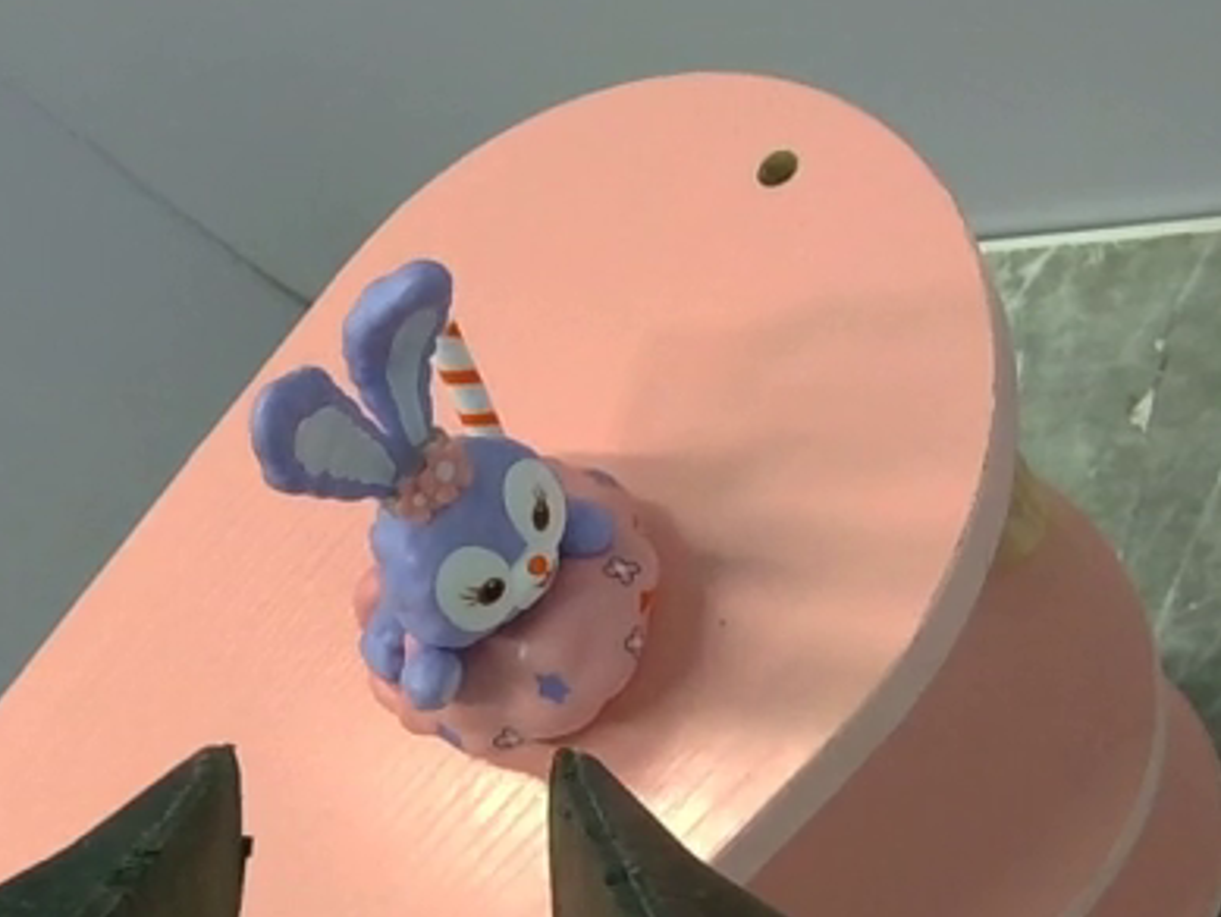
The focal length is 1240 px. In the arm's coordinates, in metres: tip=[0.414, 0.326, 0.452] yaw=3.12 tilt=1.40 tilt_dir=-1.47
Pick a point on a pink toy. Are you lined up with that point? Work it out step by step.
Pink toy: pixel (506, 595)
Where the gripper would land if lowered vertically: (682, 910)
Offset right in the picture ≈ -0.003 m
Offset up in the picture ≈ 0.040 m
Picture right, in the arm's axes = (cos(yaw), sin(yaw)) = (cos(3.12), sin(3.12)) = (-1.000, 0.022)
Picture up, in the arm's axes = (-sin(yaw), cos(yaw)) = (-0.022, -1.000)
Move = offset right × picture right + offset up × picture up = -0.003 × (-1.000, 0.022) + 0.040 × (-0.022, -1.000) = (0.002, -0.040) m
Goal = tip + move = (0.414, 0.326) + (0.002, -0.040) = (0.416, 0.286) m
Length of the move = √(0.002² + (-0.040)²) = 0.040 m
Lined up (within 0.02 m)? 0.040 ≥ 0.02, so no
